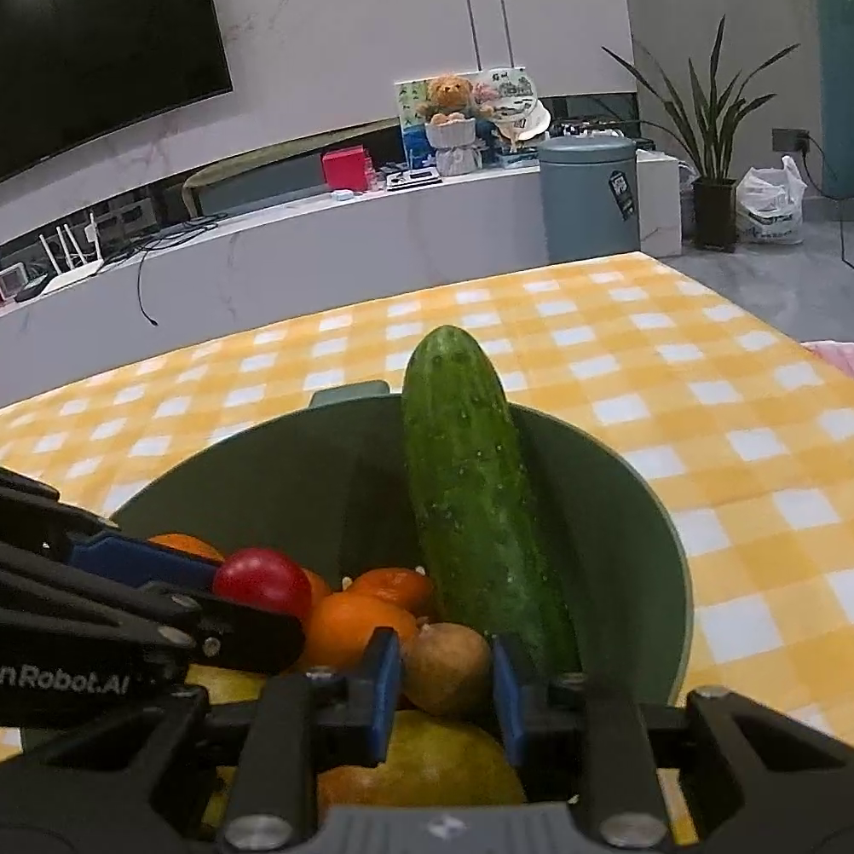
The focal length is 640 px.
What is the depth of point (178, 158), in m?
1.619
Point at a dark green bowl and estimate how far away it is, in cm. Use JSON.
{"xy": [637, 520], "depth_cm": 18.4}
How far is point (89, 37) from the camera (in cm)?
123.9
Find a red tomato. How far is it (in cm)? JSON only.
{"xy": [263, 579], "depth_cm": 17.9}
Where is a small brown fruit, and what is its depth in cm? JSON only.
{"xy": [447, 669], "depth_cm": 14.6}
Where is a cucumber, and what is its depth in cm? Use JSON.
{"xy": [475, 503], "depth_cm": 18.7}
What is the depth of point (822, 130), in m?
1.755
